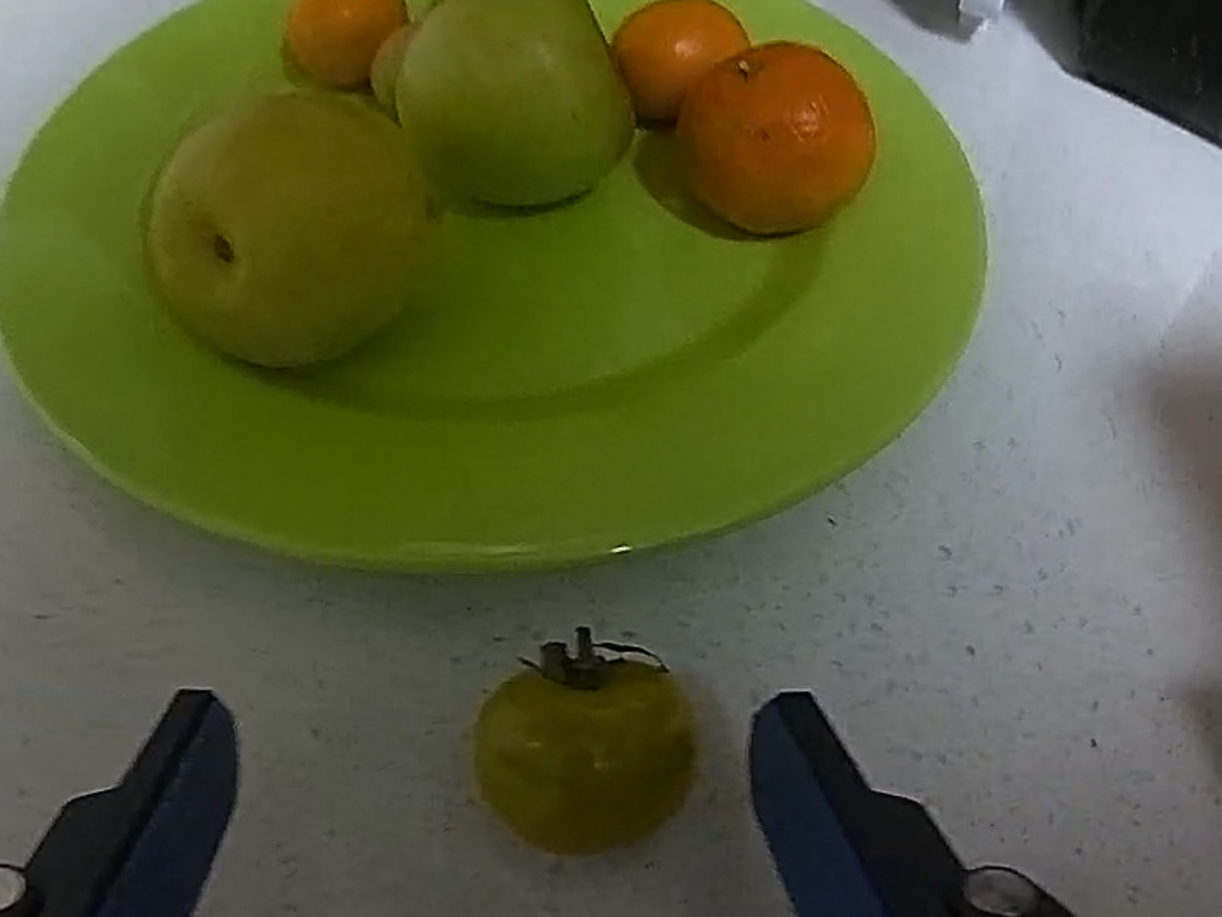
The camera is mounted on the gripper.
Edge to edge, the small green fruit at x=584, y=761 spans 3.0 cm.
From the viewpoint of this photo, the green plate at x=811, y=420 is 14.9 cm away.
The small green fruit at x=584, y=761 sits 11.2 cm from the camera.
